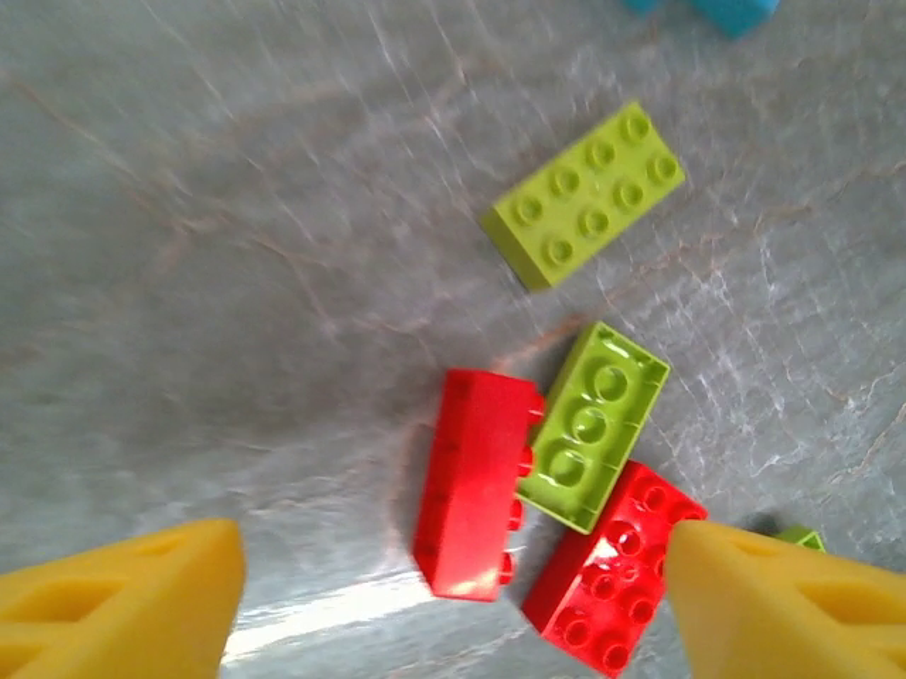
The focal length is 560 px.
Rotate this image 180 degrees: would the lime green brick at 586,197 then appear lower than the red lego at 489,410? yes
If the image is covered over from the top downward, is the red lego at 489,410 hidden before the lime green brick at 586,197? no
